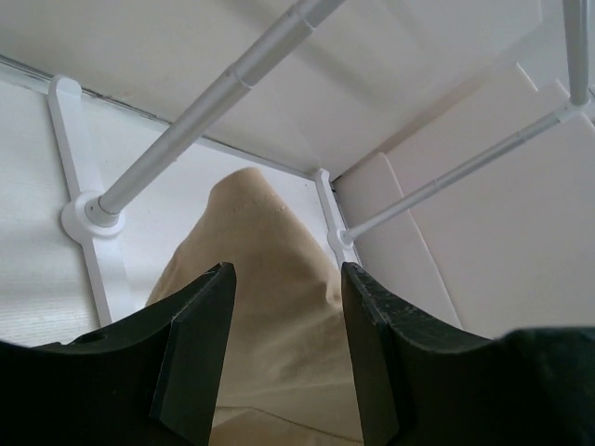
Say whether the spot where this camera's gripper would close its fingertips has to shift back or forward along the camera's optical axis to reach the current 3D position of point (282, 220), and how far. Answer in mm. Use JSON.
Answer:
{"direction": "forward", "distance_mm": 25}

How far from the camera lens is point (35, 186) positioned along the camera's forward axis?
378 mm

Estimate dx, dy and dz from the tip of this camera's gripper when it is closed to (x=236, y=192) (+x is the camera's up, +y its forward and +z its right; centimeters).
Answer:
(3.3, 2.8, -2.5)

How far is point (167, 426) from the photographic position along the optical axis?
2.97 inches

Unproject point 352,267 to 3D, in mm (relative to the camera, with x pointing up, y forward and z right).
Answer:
(-14, 136, 20)

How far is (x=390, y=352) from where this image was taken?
0.070m

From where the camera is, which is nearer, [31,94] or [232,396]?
[232,396]

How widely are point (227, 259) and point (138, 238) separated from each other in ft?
1.016

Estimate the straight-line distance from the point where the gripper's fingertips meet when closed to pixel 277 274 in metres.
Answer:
0.026

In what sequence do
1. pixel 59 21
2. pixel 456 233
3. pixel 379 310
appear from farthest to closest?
pixel 456 233, pixel 59 21, pixel 379 310

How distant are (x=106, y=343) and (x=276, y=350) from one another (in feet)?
0.396

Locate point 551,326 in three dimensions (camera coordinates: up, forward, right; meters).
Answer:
(-0.182, 0.664, 0.465)

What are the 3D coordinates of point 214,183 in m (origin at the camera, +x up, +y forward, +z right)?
(0.073, 0.594, -0.140)

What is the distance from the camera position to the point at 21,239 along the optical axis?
346mm

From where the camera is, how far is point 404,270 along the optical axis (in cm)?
84.6

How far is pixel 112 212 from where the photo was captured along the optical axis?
0.378m

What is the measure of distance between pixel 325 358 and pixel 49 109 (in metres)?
0.443

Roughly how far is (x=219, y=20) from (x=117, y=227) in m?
0.293

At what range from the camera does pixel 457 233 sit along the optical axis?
78.2 cm

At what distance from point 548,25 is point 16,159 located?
0.910 metres

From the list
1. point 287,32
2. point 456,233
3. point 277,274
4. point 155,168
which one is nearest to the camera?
point 277,274

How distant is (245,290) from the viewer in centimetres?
17.9

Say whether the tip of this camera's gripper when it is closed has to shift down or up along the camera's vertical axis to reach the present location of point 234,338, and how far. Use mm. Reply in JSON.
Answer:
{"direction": "down", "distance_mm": 39}

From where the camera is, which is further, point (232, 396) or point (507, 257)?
point (507, 257)

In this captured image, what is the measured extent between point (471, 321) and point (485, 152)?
1.155 feet

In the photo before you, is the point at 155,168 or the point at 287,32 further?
the point at 155,168

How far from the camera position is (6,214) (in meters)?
0.347
